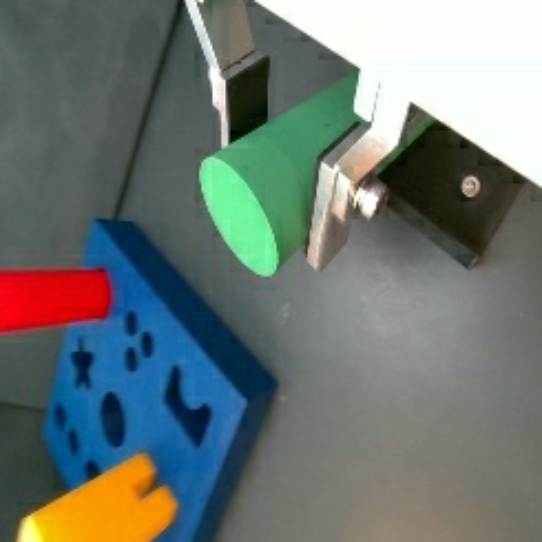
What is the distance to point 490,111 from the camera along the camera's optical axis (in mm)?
64

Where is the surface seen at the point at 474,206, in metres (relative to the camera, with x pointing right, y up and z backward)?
(0.127, 0.030, -0.220)

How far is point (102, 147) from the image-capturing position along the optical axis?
0.380 metres

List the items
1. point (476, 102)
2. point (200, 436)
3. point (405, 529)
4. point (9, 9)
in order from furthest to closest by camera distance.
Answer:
point (9, 9) > point (200, 436) > point (405, 529) > point (476, 102)

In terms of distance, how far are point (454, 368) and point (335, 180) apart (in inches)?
6.84

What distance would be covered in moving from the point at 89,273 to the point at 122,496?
159mm

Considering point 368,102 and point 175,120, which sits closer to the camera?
point 368,102

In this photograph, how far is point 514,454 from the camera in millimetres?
217

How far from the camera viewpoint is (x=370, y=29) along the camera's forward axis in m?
0.073

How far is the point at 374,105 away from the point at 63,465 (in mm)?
453

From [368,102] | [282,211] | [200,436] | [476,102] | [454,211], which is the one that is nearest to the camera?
[476,102]

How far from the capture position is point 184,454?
0.293 m

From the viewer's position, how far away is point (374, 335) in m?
0.260

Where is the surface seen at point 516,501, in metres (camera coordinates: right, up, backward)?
(0.151, -0.107, -0.217)

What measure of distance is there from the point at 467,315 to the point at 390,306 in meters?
0.049

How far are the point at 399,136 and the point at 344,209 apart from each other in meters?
0.024

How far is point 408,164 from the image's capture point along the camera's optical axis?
0.787 feet

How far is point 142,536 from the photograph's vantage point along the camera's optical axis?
27.1 cm

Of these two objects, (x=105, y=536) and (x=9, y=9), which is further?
(x=9, y=9)

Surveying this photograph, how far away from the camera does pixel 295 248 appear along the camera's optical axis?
13.7 centimetres

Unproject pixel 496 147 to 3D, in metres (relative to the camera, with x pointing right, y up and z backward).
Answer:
(0.042, 0.017, -0.066)

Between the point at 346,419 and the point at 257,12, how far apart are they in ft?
0.897

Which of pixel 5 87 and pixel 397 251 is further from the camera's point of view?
pixel 5 87
